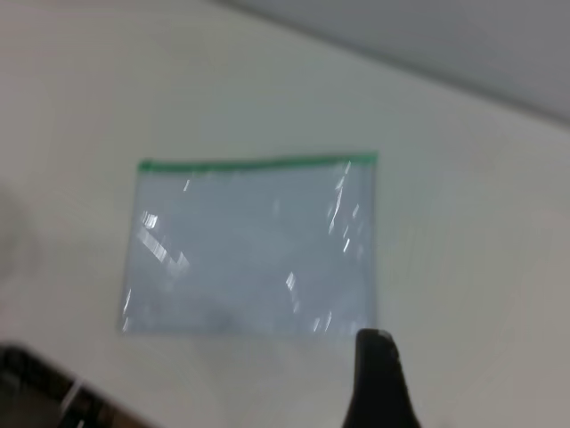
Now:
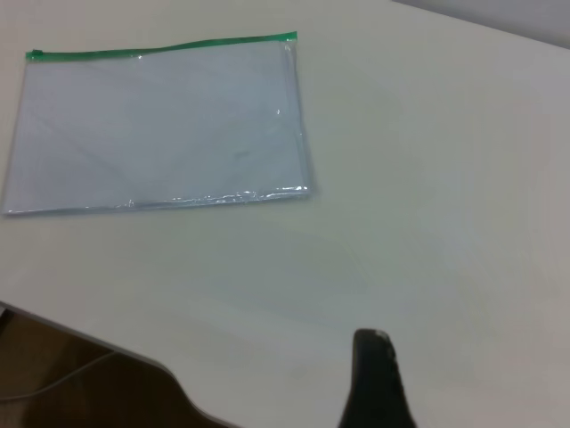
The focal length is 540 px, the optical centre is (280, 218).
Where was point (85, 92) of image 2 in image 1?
[183, 211]
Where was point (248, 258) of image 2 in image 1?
[309, 402]
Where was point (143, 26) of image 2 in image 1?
[236, 136]
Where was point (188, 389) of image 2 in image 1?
out of view
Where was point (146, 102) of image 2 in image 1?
[234, 225]
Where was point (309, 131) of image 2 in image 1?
[378, 269]
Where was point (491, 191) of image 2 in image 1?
[549, 356]
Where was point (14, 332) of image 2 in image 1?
hidden
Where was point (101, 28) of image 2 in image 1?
[199, 137]
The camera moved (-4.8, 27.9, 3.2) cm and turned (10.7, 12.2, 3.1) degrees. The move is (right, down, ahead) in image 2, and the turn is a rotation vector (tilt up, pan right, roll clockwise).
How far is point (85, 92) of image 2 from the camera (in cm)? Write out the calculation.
In image 1: (183, 211)
Lens distortion: small
Corrected for the turn = (183, 211) rotated by (-10.7, -12.2, -3.1) degrees = (57, 325)
Shift in y = 325 - 92 = 233 px
Pixels from centre = 325 - 218 = 107 px
Depth = (focal length * move down - pixels from centre * move ahead) / shift = (540 * 27.9 - 107 * 3.2) / 233 = (15066 - 342.4) / 233 = 14723.6 / 233 = 63.2 cm
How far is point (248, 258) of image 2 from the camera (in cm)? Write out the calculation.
In image 1: (309, 402)
Lens distortion: small
Corrected for the turn = (309, 402) rotated by (-10.7, -12.2, -3.1) degrees = (204, 528)
Shift in y = 528 - 258 = 270 px
Pixels from centre = 528 - 218 = 310 px
Depth = (focal length * move down - pixels from centre * move ahead) / shift = (540 * 27.9 - 310 * 3.2) / 270 = (15066 - 992) / 270 = 14074 / 270 = 52.1 cm
